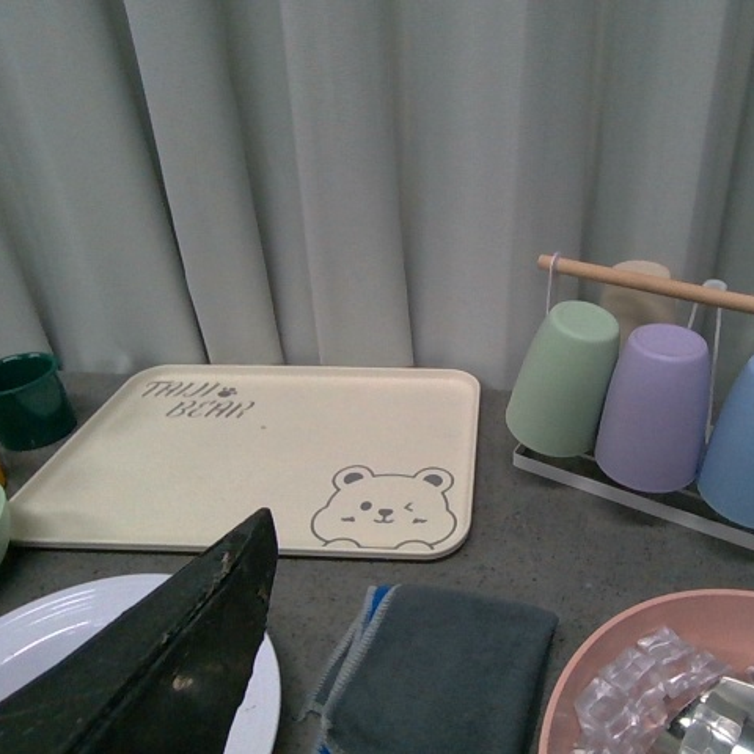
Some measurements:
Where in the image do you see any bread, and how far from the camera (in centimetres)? not in frame
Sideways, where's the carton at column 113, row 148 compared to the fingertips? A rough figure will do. no carton visible
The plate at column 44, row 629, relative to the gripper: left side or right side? left
